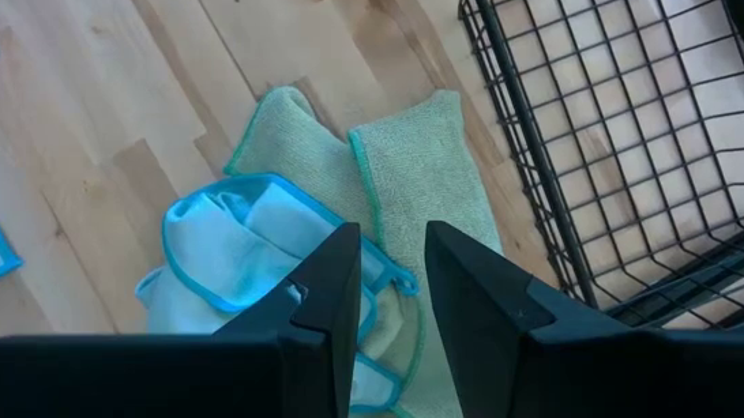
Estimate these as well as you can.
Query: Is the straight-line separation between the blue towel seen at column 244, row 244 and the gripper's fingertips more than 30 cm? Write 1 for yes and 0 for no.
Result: 0
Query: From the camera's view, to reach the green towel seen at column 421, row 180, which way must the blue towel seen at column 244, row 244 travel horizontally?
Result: right
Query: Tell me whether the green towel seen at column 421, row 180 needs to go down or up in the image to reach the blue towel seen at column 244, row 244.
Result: down
